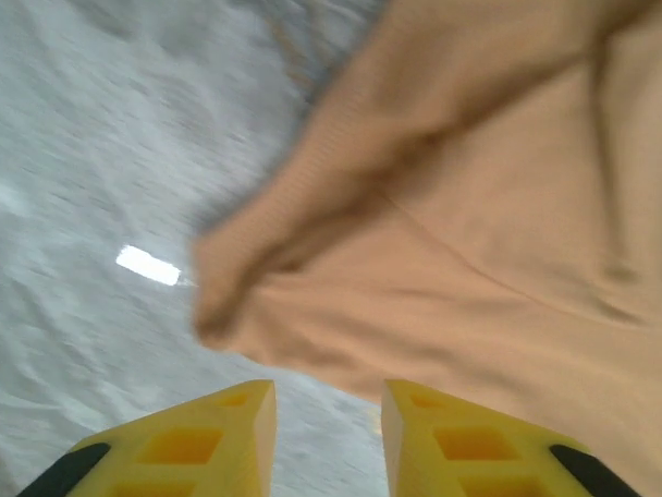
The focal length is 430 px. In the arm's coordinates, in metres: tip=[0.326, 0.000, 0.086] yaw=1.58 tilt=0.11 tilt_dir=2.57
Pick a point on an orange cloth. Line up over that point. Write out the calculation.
Orange cloth: pixel (455, 235)
Spot straight below the gripper: (316, 267)
Gap right in the picture ≈ 0.052 m
Gap up in the picture ≈ 0.012 m
Picture right, in the arm's axes = (cos(yaw), sin(yaw)) = (cos(1.58), sin(1.58)) = (-0.009, 1.000)
Picture up, in the arm's axes = (-sin(yaw), cos(yaw)) = (-1.000, -0.009)
Move = gap right × picture right + gap up × picture up = 0.052 × (-0.009, 1.000) + 0.012 × (-1.000, -0.009) = (-0.012, 0.052) m
New position = tip + move = (0.326, 0.000) + (-0.012, 0.052) = (0.314, 0.052) m
Length of the move = √((-0.012)² + 0.052²) = 0.053 m
Already lined up (within 0.02 m)? 0.053 ≥ 0.02, so no
